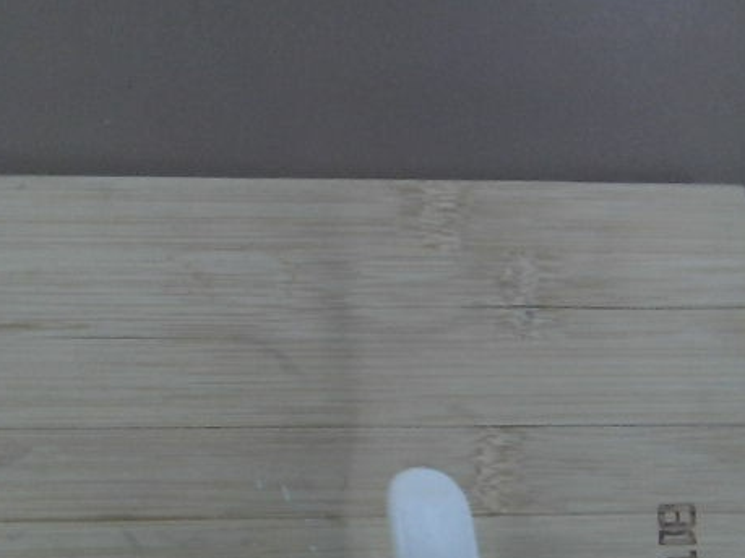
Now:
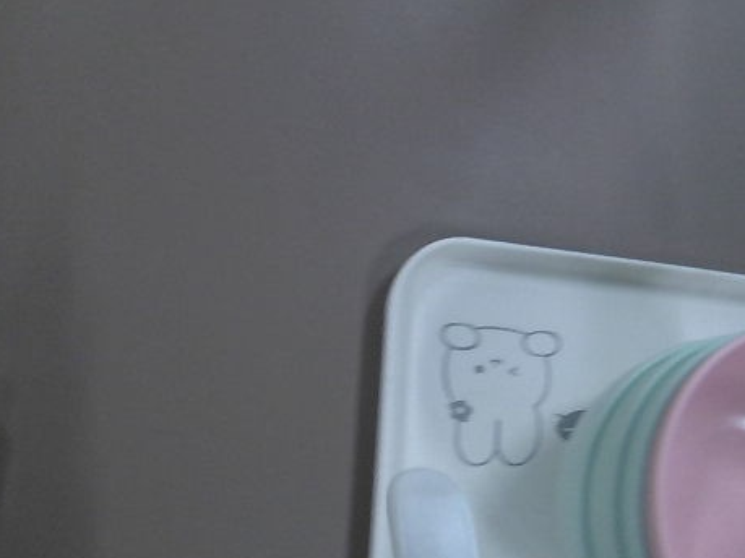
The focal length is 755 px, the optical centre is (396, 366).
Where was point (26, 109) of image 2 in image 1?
out of view
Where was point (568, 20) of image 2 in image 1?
out of view
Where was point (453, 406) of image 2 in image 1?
out of view
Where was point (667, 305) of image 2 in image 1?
out of view
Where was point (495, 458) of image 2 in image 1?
out of view
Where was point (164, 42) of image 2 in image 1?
out of view
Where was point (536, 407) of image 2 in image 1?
out of view
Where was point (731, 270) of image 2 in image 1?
out of view
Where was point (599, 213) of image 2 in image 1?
out of view
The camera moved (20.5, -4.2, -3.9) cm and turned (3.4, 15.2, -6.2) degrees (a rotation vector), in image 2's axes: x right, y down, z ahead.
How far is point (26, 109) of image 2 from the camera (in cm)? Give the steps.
In image 1: out of view, so can't triangulate
Depth: about 29.5 cm
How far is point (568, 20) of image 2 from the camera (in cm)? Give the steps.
In image 1: out of view, so can't triangulate
Depth: about 38.6 cm
